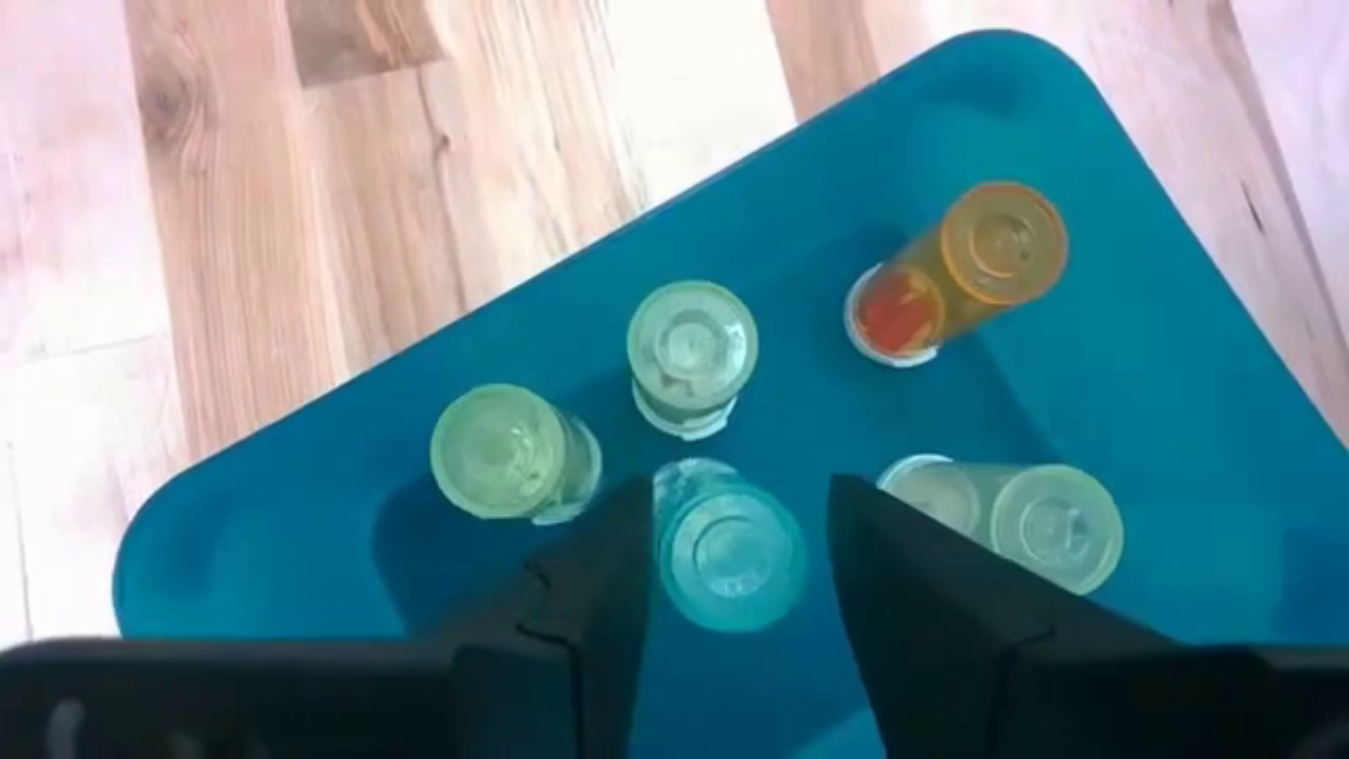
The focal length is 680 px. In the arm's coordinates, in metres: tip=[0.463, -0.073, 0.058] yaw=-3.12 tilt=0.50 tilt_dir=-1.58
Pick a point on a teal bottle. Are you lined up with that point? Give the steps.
Teal bottle: pixel (726, 551)
Where the gripper would land: (742, 498)
Error right in the image ≈ -0.002 m
Error up in the image ≈ -0.008 m
Image right, in the arm's axes = (cos(yaw), sin(yaw)) = (cos(-3.12), sin(-3.12)) = (-1.000, -0.022)
Image up, in the arm's axes = (-sin(yaw), cos(yaw)) = (0.022, -1.000)
Move = error right * image right + error up * image up = -0.002 * (-1.000, -0.022) + (-0.008) * (0.022, -1.000) = (0.002, 0.008) m
Target = tip + move = (0.463, -0.073) + (0.002, 0.008) = (0.465, -0.065) m
Length of the move = sqrt(0.002^2 + 0.008^2) = 0.008 m
Lined up (within 0.02 m)? 0.008 < 0.02, so yes
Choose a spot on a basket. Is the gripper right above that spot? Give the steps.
Basket: pixel (1181, 380)
Where the gripper would land: (742, 498)
Error right in the image ≈ 0.092 m
Error up in the image ≈ 0.023 m
Image right, in the arm's axes = (cos(yaw), sin(yaw)) = (cos(-3.12), sin(-3.12)) = (-1.000, -0.022)
Image up, in the arm's axes = (-sin(yaw), cos(yaw)) = (0.022, -1.000)
Move = error right * image right + error up * image up = 0.092 * (-1.000, -0.022) + 0.023 * (0.022, -1.000) = (-0.091, -0.025) m
Target = tip + move = (0.463, -0.073) + (-0.091, -0.025) = (0.372, -0.098) m
Length of the move = sqrt((-0.091)^2 + (-0.025)^2) = 0.094 m
Lined up (within 0.02 m)? 0.094 >= 0.02, so no
